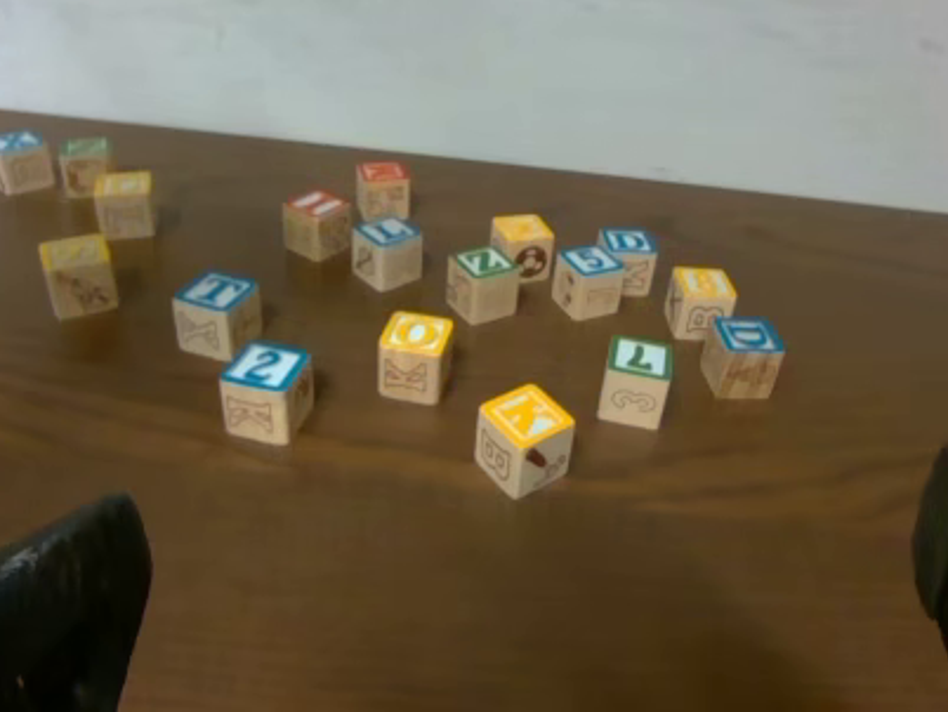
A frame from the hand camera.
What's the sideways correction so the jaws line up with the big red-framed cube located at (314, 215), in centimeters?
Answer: left: 13 centimeters
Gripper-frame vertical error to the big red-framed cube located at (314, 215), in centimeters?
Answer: down: 8 centimeters
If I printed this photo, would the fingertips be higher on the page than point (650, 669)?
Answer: yes
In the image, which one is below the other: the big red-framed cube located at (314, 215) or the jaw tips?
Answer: the jaw tips
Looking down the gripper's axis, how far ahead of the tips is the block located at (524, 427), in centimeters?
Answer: around 19 centimeters
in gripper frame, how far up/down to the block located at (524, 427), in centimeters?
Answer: down: 11 centimeters
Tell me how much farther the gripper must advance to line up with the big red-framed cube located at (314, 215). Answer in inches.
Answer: around 14 inches
